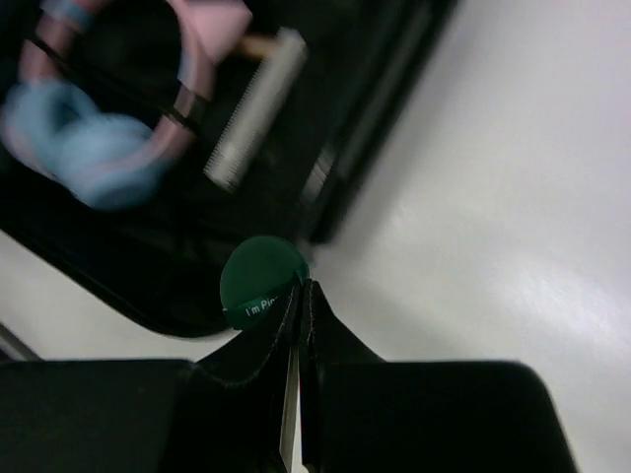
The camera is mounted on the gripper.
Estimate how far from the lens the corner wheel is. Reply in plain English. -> This image doesn't seem to have a corner wheel in it.
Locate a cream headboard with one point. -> The camera can't see the cream headboard from here.
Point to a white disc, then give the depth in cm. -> This image doesn't seem to have a white disc in it.
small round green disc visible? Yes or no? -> yes
